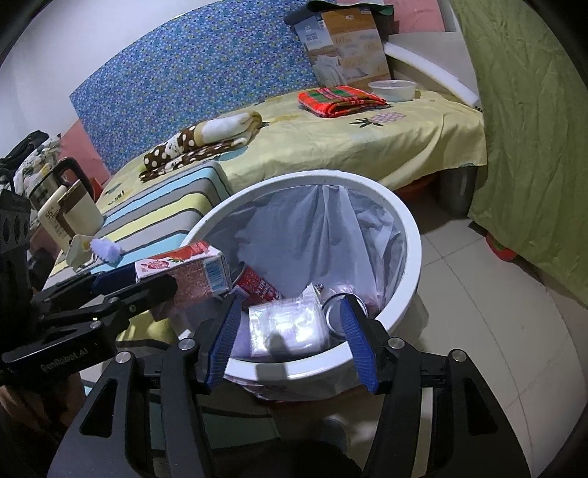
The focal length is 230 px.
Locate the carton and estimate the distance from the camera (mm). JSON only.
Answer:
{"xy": [191, 272], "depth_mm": 157}

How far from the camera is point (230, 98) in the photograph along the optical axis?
3.913 ft

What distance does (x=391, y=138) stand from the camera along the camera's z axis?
515 millimetres

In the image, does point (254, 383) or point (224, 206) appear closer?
point (254, 383)

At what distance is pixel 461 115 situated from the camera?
0.482 meters

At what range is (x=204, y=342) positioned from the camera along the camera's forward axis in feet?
0.248

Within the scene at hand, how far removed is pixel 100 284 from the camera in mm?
139

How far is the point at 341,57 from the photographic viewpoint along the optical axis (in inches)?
31.03

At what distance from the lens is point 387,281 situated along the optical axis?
0.227 metres

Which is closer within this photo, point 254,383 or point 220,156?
point 254,383

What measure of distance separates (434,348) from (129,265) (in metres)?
0.707

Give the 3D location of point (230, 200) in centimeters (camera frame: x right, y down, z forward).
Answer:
(-7.3, -5.6, 28.2)

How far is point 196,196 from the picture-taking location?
1.130 feet

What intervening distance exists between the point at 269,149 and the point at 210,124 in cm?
27.4

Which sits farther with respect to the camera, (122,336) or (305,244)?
(305,244)

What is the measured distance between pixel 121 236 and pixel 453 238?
40.80 inches

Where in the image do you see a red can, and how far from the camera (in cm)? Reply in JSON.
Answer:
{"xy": [259, 285], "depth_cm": 26.8}

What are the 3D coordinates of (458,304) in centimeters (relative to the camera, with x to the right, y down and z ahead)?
(54.5, 19.3, 55.0)

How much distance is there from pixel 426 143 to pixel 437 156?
0.064 metres

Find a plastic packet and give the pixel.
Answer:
(290, 325)
